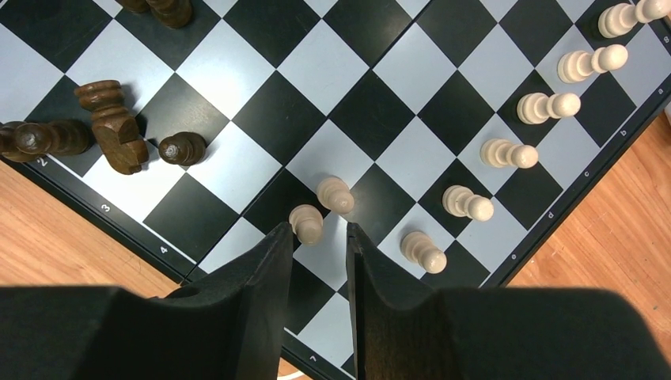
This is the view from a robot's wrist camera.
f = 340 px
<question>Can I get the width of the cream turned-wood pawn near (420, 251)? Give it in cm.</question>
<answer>1.3 centimeters</answer>
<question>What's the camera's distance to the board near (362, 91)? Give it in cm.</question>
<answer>16.5 centimeters</answer>
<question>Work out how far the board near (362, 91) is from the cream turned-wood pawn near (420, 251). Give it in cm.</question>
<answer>8.2 centimeters</answer>
